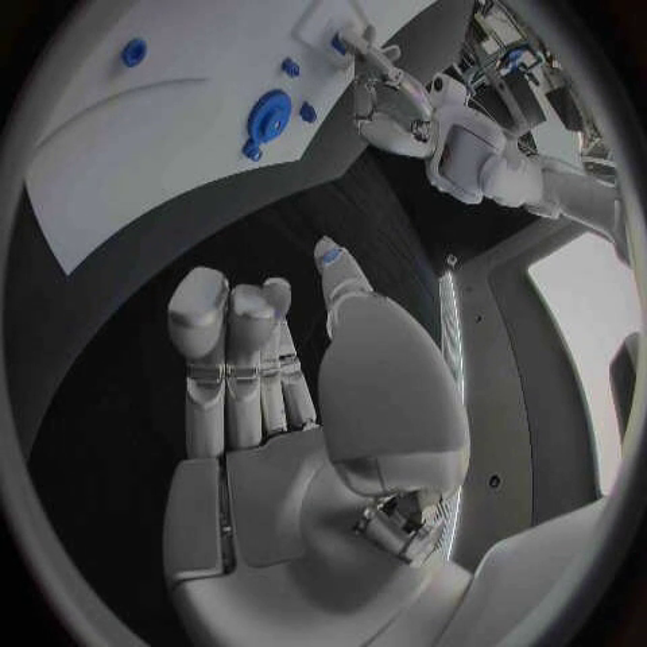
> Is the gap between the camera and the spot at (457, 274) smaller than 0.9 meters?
no
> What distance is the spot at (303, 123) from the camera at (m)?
0.225 meters
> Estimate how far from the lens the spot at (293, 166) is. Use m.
0.334 meters
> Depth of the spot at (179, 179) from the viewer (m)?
0.139 meters
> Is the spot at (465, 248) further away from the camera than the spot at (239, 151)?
yes
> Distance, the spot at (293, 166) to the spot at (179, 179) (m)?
0.261 meters
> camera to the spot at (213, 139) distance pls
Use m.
0.135 meters
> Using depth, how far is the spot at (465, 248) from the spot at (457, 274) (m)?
0.341 meters
